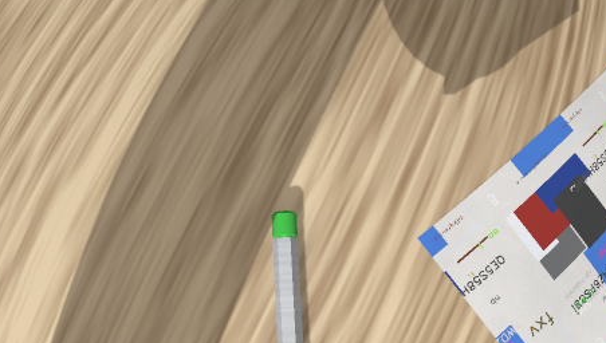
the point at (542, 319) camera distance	16.7 cm
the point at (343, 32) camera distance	20.8 cm
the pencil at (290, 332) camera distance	16.6 cm
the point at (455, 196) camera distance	18.4 cm
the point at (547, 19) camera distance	20.3 cm
